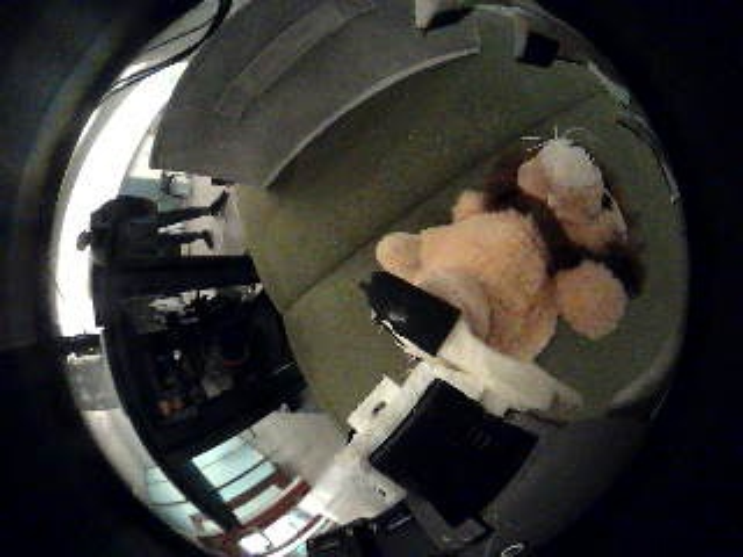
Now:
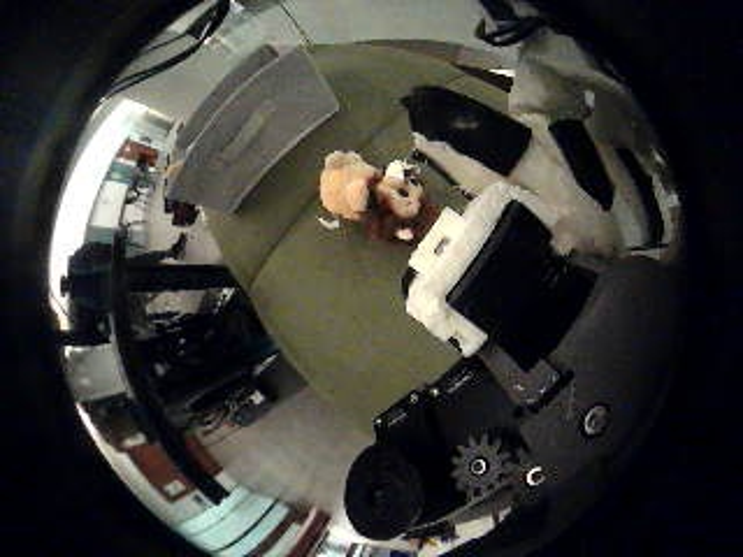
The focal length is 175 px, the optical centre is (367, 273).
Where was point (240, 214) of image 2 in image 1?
[277, 191]
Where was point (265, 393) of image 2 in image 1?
[289, 404]
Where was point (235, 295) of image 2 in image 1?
[263, 295]
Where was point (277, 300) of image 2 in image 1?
[327, 360]
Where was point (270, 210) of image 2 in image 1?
[332, 199]
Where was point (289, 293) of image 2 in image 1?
[350, 363]
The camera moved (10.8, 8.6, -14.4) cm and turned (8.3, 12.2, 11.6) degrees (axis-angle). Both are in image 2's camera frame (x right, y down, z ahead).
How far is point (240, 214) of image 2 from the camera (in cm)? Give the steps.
In image 1: (277, 191)
Lens distortion: too large to triangulate
Depth by eye ≈ 32.8 cm
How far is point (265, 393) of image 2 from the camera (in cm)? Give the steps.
In image 1: (289, 404)
Lens distortion: too large to triangulate
Depth by eye ≈ 45.3 cm
